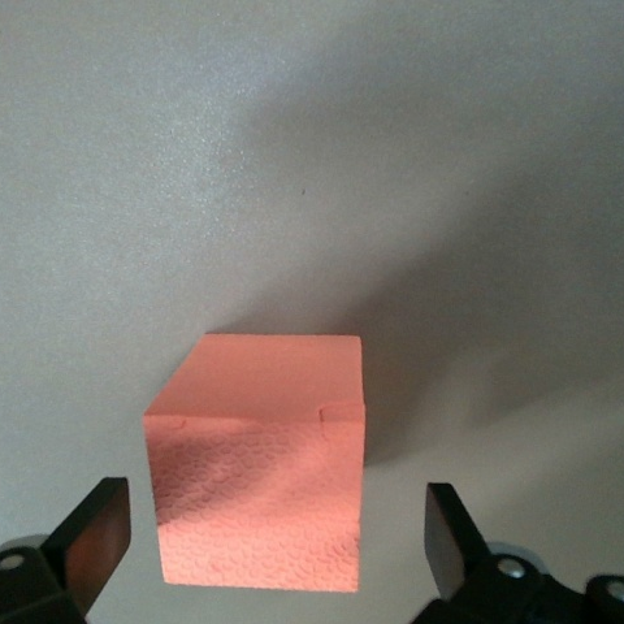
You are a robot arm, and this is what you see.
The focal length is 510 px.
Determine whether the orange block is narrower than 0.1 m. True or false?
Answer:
True.
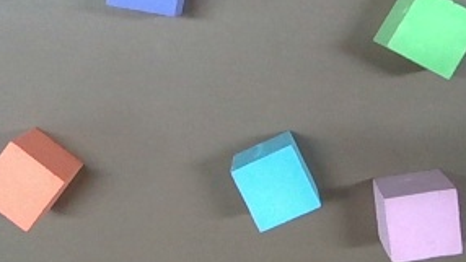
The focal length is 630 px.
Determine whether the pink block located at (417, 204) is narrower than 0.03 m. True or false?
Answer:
False.
